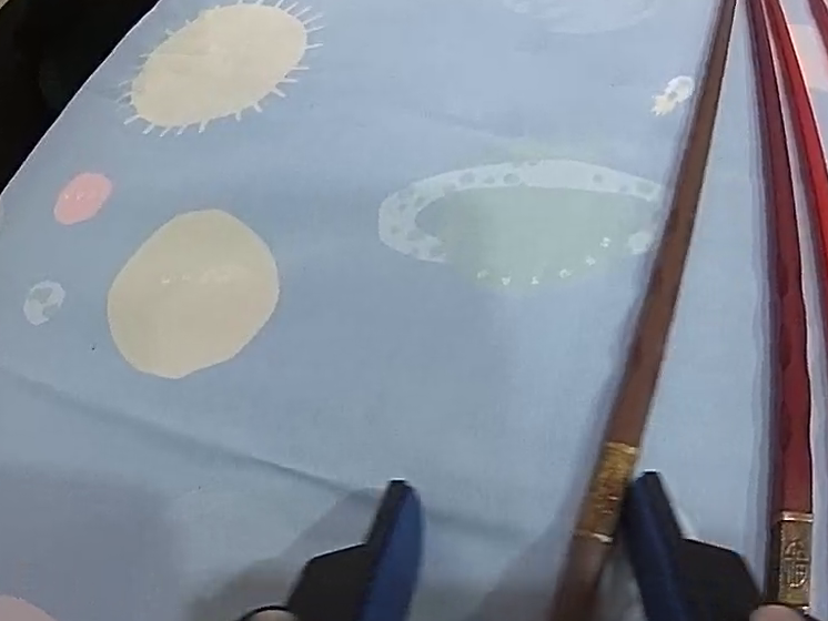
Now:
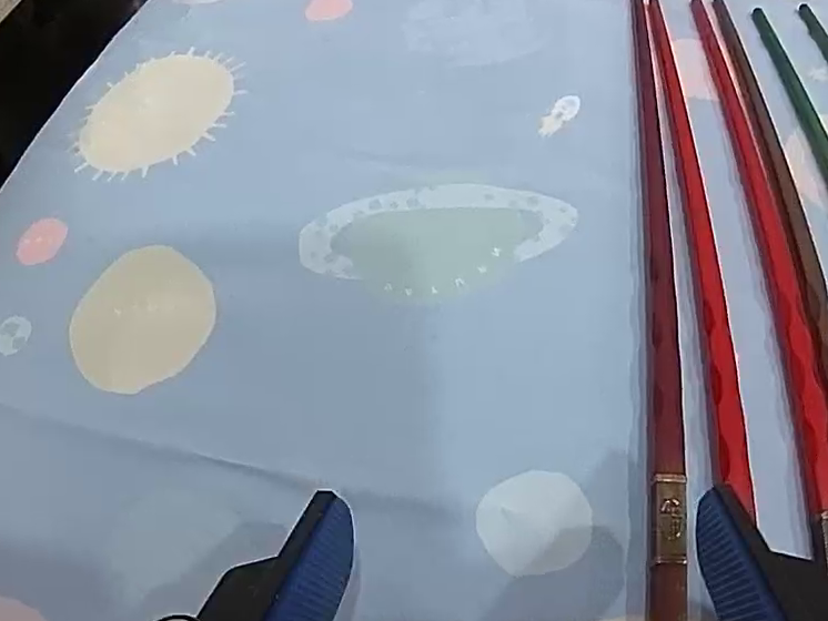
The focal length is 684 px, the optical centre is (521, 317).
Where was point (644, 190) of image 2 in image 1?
[767, 184]
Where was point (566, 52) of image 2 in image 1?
[677, 27]
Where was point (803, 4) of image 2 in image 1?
out of view
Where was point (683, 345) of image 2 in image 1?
[809, 362]
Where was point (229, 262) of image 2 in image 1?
[295, 232]
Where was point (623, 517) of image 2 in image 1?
hidden
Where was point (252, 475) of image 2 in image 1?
[305, 481]
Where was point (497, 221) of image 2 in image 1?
[607, 206]
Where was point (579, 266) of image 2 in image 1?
[698, 264]
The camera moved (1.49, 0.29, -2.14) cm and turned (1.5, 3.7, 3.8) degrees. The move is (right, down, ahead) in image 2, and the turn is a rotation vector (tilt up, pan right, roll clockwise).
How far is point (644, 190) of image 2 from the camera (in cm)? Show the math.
In image 1: (767, 184)
Lens distortion: too large to triangulate
Estimated depth ≈ 19.2 cm
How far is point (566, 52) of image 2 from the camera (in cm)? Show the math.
In image 1: (677, 27)
Lens distortion: too large to triangulate
Estimated depth ≈ 22.7 cm
